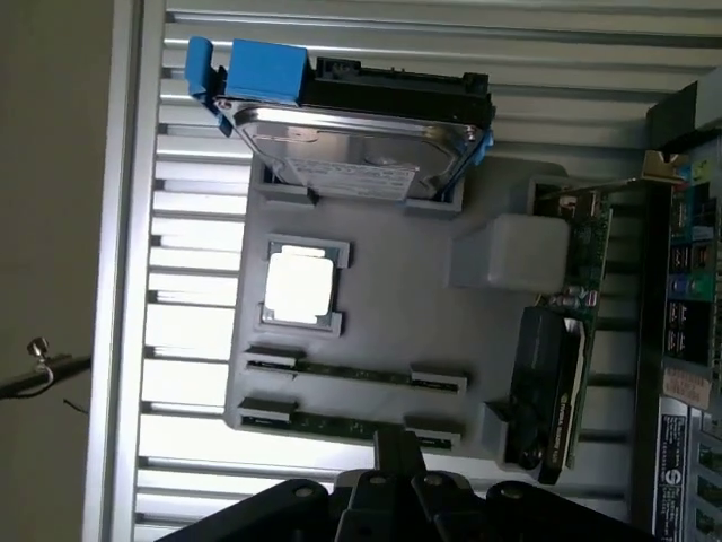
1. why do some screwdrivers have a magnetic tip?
it holds steel screws on the tip so they don't drop while you're placing them.
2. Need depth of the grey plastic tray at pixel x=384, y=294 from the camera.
approximately 30.5 centimeters
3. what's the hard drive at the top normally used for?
storing computer data
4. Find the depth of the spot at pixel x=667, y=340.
approximately 28.8 centimeters
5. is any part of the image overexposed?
yes, the left and lower-middle areas are blown out
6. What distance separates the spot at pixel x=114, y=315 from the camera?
approximately 31.4 centimeters
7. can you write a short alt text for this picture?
computer parts sit in a grey holder on a ribbed metal surface, seen from above a robot gripper.
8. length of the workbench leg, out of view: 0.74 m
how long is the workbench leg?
0.74 m
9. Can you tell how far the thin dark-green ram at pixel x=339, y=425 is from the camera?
approximately 29.5 centimeters
